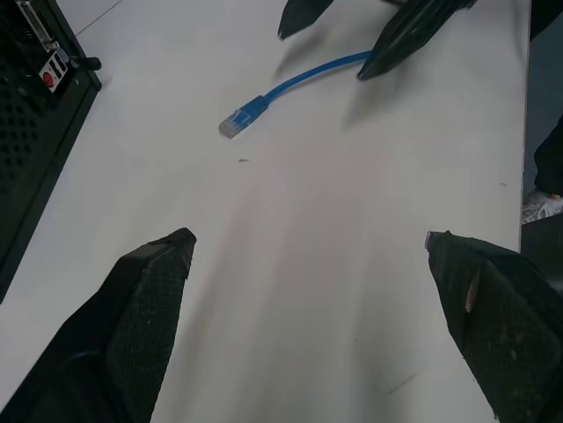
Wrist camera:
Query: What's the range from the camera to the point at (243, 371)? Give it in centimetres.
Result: 15.7 cm
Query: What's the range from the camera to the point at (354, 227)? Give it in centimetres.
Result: 19.2 cm
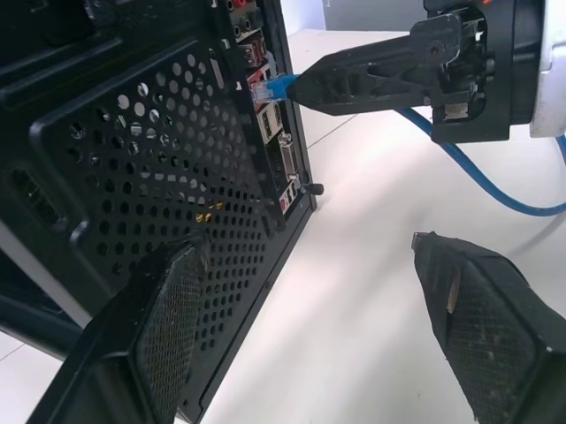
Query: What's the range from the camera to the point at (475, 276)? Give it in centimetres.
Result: 7.0 cm
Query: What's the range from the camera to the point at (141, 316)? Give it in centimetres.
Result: 6.3 cm
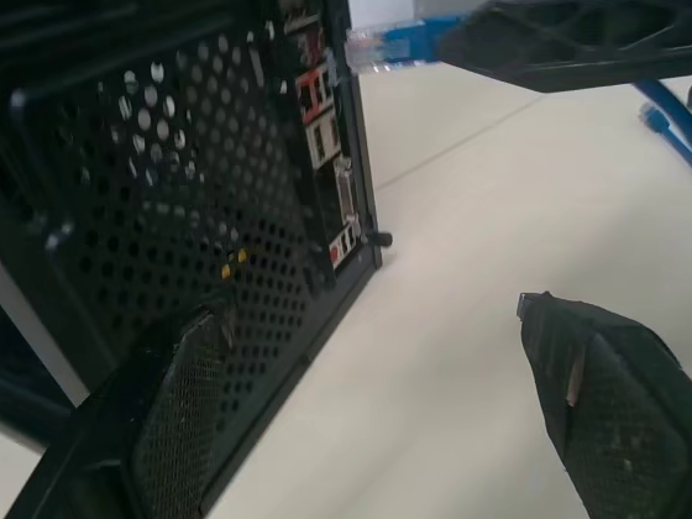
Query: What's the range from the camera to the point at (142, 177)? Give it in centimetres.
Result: 14.2 cm
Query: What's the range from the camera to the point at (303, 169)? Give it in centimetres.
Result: 21.3 cm
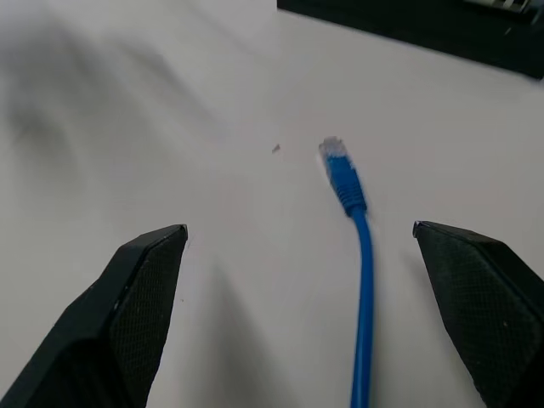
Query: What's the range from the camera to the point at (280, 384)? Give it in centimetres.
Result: 10.4 cm
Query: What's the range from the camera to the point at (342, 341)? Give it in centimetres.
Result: 11.0 cm
